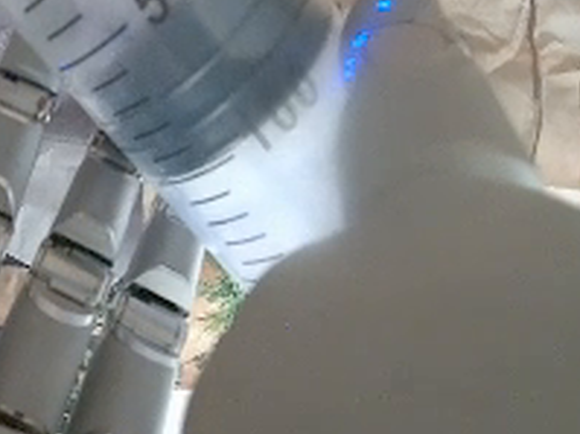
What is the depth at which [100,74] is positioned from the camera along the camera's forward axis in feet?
0.342

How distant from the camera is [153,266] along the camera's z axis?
5.01 inches

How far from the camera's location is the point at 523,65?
29.34 inches

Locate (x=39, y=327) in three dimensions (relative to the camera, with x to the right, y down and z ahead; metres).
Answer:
(-0.042, 0.017, 0.105)

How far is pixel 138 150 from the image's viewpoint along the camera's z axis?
11.3cm

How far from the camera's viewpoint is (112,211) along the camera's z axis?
0.404 ft

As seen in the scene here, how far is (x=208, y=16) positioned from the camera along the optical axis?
0.104m

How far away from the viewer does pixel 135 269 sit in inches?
4.96

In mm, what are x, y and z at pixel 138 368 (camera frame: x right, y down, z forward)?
(-27, 25, 115)

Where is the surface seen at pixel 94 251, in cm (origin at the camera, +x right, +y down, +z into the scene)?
(-3.6, 0.6, 11.9)

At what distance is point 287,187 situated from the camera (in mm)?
125

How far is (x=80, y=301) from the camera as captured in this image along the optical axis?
11.2cm
